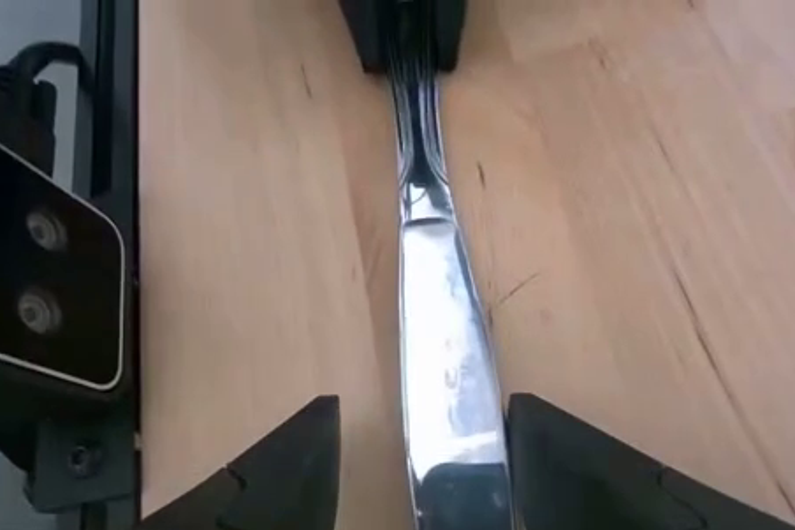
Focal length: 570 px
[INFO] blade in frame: True.
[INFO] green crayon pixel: Not visible.
